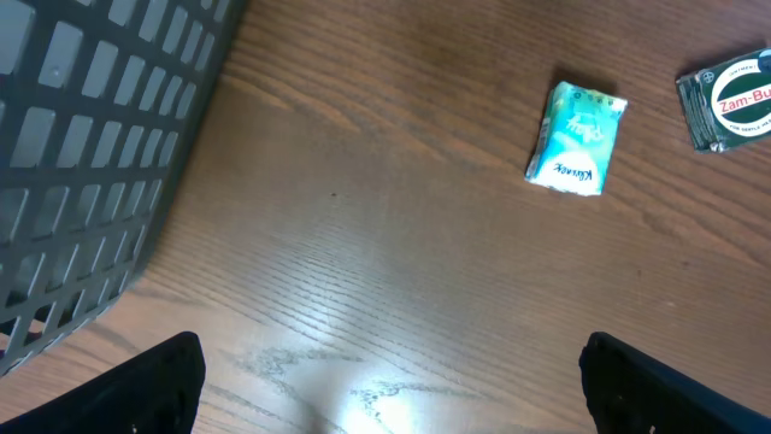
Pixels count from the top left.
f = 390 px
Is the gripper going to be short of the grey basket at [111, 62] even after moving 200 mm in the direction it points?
No
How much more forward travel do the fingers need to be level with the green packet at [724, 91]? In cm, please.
22.7 cm or so.
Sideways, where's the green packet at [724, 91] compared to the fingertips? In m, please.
It comes to 0.247 m right.
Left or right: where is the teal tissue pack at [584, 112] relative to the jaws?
My answer: right.
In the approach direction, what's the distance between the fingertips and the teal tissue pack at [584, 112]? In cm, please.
21.6 cm from the fingertips.
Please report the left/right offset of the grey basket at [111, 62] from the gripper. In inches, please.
My estimate is 5.1 in left.
